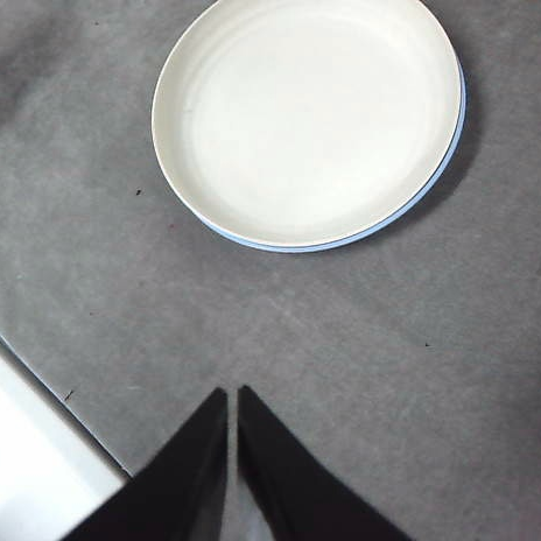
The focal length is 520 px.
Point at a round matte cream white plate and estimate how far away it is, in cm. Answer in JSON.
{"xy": [309, 116], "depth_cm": 37.2}
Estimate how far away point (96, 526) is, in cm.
7.1
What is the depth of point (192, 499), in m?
0.077
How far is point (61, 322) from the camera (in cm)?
39.0
